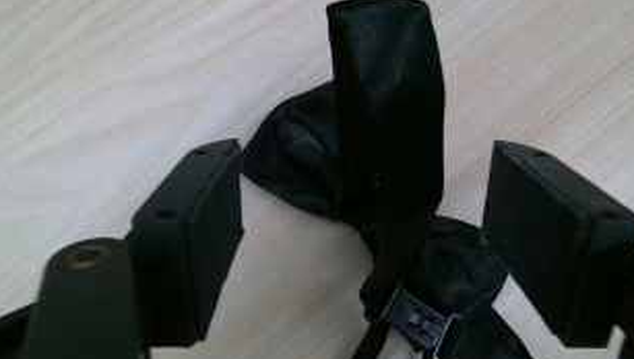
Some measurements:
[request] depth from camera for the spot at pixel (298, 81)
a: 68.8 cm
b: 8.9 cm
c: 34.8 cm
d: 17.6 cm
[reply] d
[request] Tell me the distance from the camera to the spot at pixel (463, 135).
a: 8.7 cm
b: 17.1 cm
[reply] b
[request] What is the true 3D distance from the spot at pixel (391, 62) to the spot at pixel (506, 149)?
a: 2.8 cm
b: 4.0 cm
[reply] b
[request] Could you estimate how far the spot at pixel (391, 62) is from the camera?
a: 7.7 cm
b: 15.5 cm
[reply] a
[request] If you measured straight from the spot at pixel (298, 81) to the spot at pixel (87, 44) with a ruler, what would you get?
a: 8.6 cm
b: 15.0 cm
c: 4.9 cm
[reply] a
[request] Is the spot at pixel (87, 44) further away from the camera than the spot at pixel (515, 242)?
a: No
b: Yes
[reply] b
